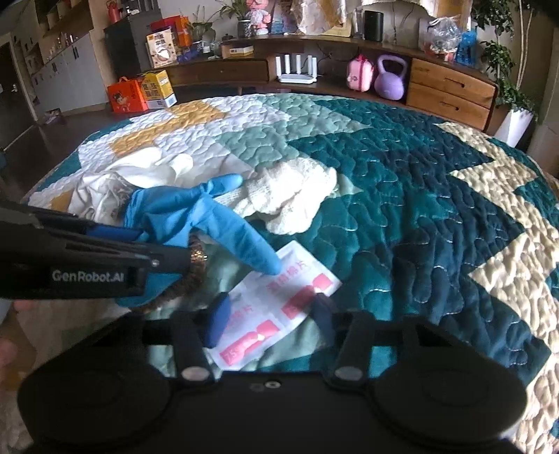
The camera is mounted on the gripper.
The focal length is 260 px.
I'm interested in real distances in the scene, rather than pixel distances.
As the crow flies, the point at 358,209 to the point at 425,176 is 106 millimeters.
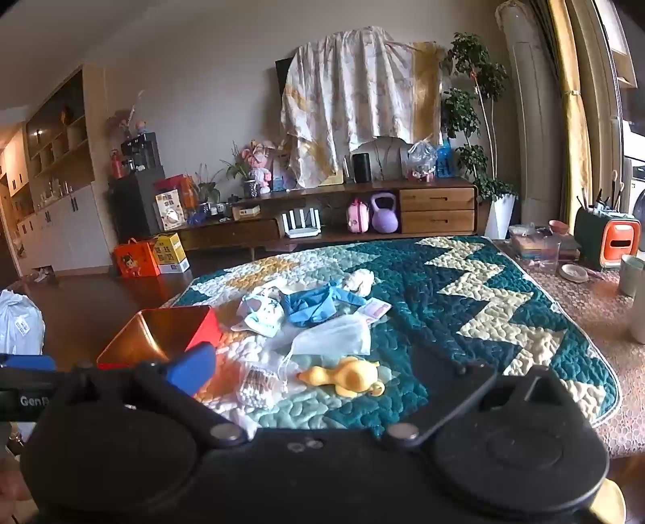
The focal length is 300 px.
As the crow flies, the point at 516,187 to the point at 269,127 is 1886 millimeters.
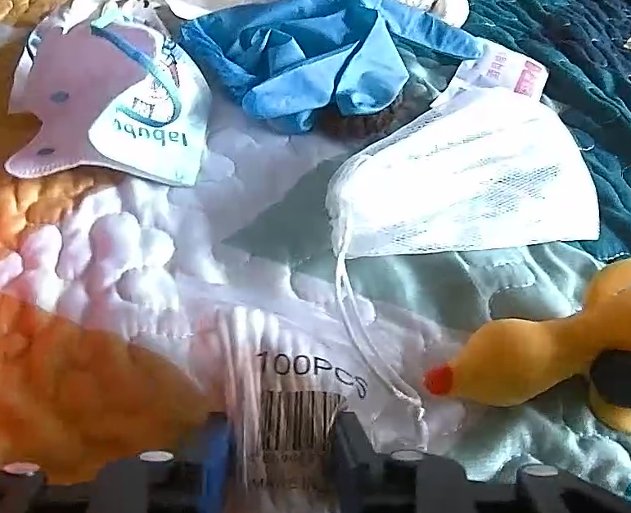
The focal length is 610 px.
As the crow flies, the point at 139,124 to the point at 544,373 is 183 millimeters.
